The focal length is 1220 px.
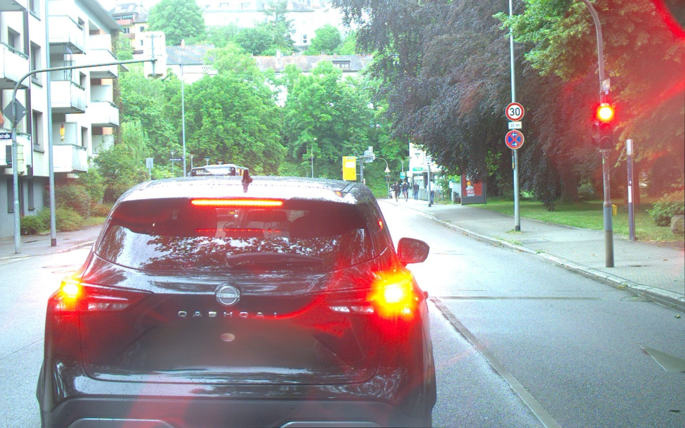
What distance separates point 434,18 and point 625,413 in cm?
5622

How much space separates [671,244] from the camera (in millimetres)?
28786

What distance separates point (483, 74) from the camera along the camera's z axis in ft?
154

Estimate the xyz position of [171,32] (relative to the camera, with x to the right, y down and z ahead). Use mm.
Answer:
(-4898, -5109, 35559)

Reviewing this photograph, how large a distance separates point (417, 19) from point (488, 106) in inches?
548

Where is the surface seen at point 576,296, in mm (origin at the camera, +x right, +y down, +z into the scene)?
(3518, 1289, 18231)

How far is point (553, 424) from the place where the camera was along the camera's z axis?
323 inches

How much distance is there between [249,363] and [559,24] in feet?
99.5

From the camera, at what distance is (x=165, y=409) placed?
5.14 meters

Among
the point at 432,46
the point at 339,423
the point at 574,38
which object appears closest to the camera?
the point at 339,423

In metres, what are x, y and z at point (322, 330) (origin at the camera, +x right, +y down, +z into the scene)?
(-0.07, 0.50, 5.08)

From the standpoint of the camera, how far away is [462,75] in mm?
55854

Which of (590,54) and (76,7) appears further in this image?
(76,7)

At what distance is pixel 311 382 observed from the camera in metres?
5.10

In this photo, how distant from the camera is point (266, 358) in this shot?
5.15 m

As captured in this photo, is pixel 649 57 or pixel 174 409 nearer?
pixel 174 409

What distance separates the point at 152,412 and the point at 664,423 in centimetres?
446

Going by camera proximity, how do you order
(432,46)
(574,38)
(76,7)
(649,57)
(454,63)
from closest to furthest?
(574,38)
(649,57)
(454,63)
(76,7)
(432,46)

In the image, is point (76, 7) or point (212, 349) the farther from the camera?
point (76, 7)

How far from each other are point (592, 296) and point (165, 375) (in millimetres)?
13958

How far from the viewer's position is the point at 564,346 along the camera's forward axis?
487 inches

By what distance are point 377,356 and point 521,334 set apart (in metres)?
8.40

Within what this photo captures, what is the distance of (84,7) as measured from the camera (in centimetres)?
5486
